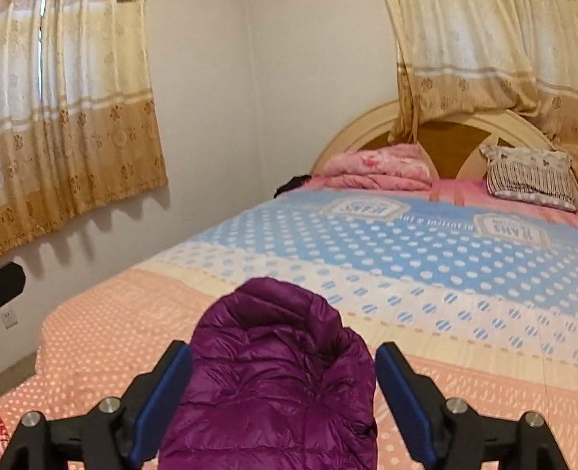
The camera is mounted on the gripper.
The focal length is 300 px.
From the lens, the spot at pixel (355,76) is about 1749 millimeters away.
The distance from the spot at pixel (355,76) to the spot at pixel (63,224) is 1912 millimeters.
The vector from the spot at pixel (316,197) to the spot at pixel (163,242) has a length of 1015 millimeters.
